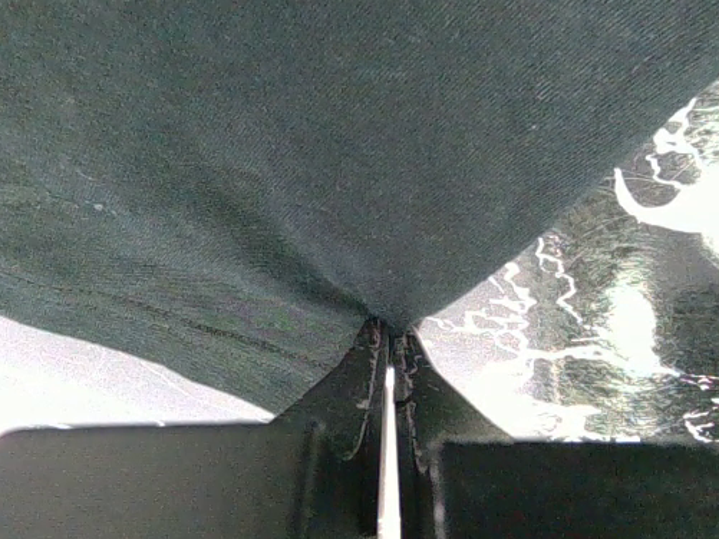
- distance camera pixel (379, 5)
Answer in millimeters.
- 84 mm.
- Guess how far pixel (518, 88) is from the lens. Answer in millimeters.
- 90 mm.
- Give the depth of pixel (195, 109) relative to the camera. Answer in millimeters.
- 104 mm.
- Would you say pixel (587, 78) is behind pixel (114, 406), depth-wise, from the camera's view?
- No.
